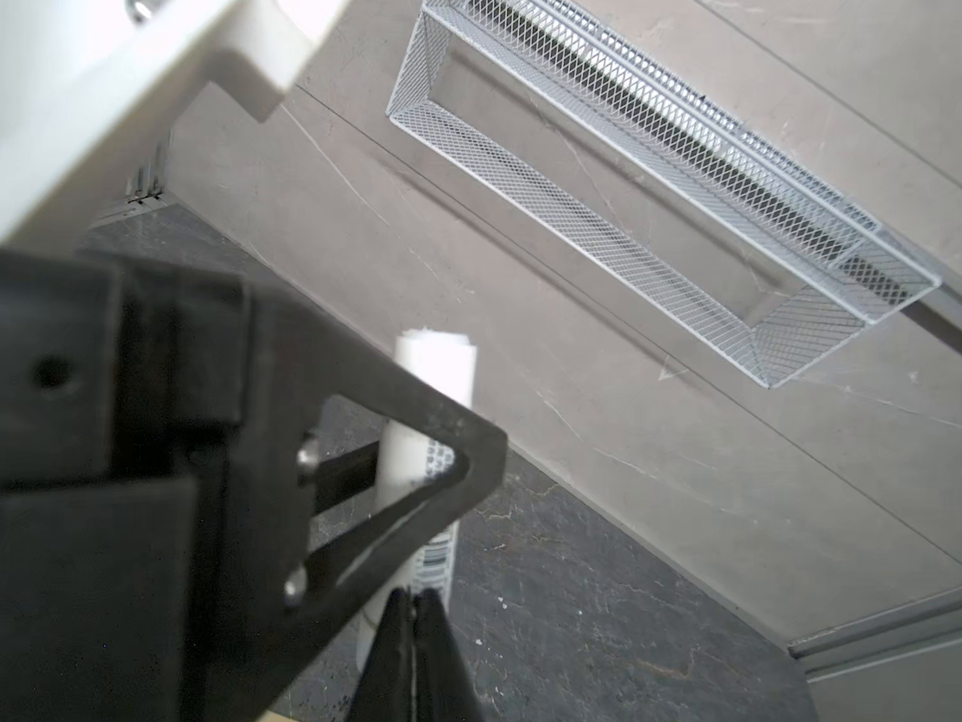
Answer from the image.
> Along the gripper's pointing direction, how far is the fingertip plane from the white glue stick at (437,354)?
Approx. 4.1 cm
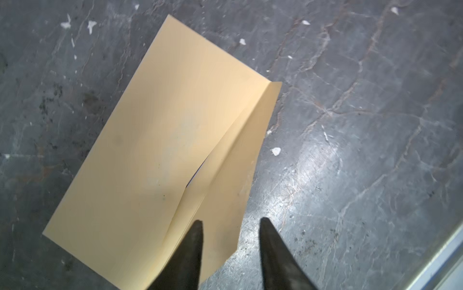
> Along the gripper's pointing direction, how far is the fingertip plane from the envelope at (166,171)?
Approx. 5.8 cm
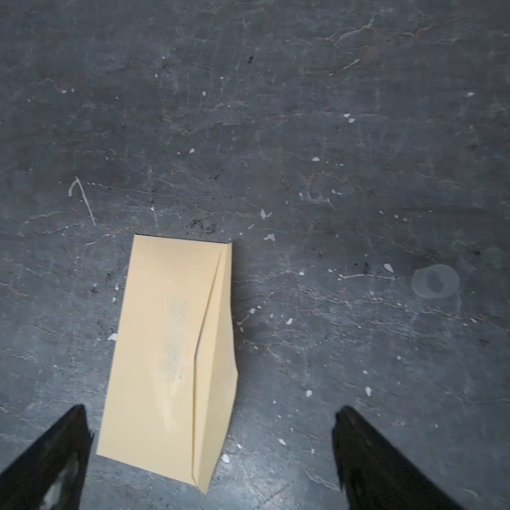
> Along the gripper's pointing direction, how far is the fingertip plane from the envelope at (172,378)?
Approx. 14.7 cm
